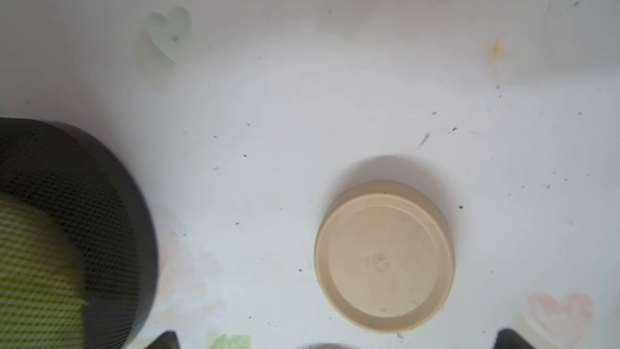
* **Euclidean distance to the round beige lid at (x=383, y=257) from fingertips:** 0.098m
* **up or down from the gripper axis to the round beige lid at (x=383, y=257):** down
